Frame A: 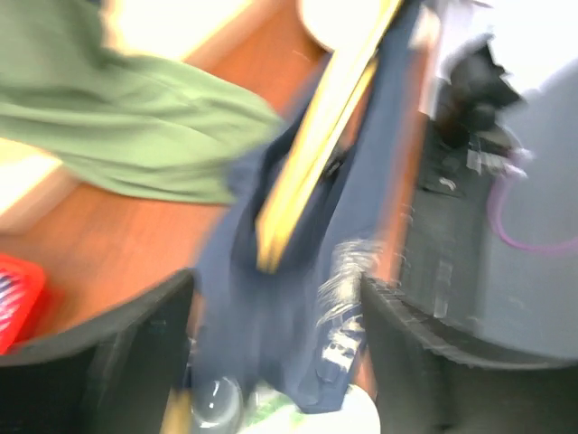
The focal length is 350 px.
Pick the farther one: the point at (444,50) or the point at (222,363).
the point at (444,50)
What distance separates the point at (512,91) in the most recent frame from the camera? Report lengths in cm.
38cm
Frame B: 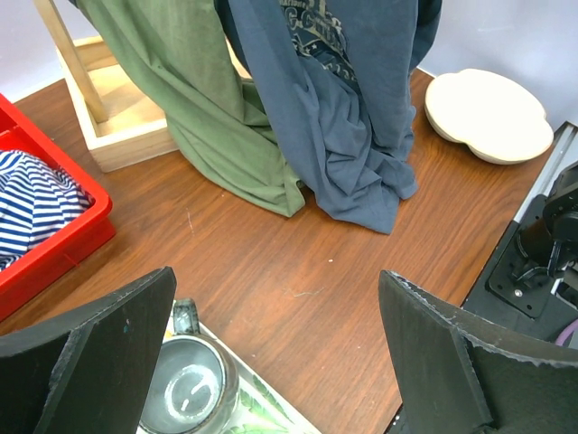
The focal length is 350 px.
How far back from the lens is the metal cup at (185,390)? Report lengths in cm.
33cm
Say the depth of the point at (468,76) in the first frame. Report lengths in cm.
41cm
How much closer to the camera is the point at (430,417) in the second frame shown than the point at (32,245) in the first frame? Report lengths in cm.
35cm
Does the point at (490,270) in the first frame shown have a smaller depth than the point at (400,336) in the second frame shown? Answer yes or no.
no
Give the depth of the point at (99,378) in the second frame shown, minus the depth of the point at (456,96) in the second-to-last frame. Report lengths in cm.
-33cm
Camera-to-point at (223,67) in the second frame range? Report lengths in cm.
44cm
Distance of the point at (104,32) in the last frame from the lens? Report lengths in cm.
43cm
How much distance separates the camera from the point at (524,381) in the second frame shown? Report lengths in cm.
6cm
